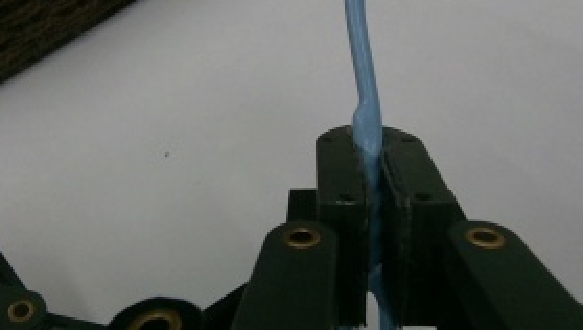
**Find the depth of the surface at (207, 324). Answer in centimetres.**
It's about 6.3cm away.

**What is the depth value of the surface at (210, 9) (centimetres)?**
Maybe 27.8cm.

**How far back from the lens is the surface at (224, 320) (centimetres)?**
Looks like 6.6cm.

